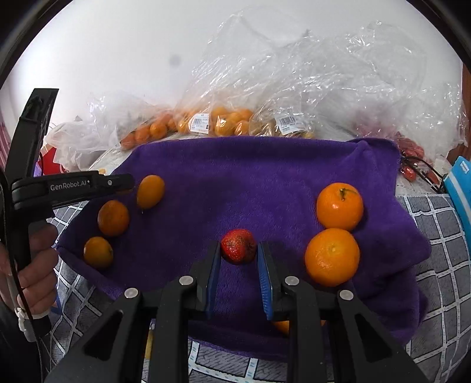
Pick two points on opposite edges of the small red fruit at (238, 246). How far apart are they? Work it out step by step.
Real size ≈ 2.3 cm
Edges: (238, 229), (238, 264)
Size in pixels = 264 - 229 = 35 px
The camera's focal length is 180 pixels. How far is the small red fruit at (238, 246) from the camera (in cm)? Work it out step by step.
Distance = focal length * real size / size in pixels = 180 * 2.3 / 35 = 11.8 cm
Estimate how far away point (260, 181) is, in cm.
20.2
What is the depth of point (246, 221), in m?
0.165
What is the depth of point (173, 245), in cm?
15.8
